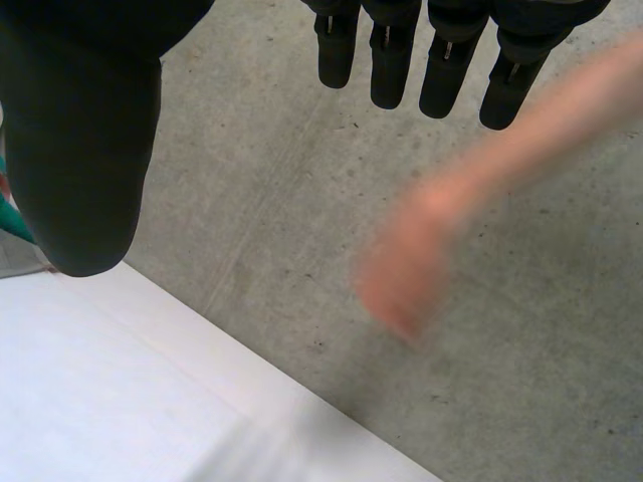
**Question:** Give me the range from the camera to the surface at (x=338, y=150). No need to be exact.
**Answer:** 67 centimeters

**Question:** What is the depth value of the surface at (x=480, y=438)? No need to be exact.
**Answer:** 62 centimeters

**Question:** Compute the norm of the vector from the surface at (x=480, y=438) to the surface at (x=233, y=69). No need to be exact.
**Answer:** 74 centimeters

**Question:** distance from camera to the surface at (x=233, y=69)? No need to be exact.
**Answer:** 71 centimeters

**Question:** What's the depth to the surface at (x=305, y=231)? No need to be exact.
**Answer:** 68 centimeters

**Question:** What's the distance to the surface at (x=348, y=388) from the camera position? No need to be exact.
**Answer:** 66 centimeters

